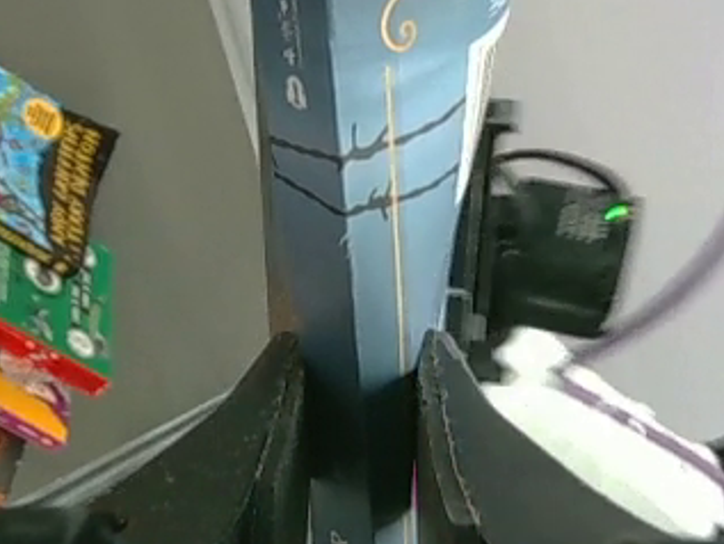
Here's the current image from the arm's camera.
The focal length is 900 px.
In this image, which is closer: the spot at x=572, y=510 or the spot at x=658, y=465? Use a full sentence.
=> From the camera's viewpoint, the closer of the spot at x=572, y=510 and the spot at x=658, y=465 is the spot at x=572, y=510.
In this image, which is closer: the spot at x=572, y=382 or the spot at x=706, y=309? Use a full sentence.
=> From the camera's viewpoint, the closer of the spot at x=572, y=382 and the spot at x=706, y=309 is the spot at x=572, y=382.
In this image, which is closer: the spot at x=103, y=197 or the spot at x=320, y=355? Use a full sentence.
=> From the camera's viewpoint, the closer of the spot at x=103, y=197 and the spot at x=320, y=355 is the spot at x=320, y=355.
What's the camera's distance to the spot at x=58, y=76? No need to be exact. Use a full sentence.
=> The depth at the spot at x=58, y=76 is 28 inches.
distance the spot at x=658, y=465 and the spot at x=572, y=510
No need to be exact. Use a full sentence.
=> The spot at x=658, y=465 and the spot at x=572, y=510 sit about 17 inches from each other.
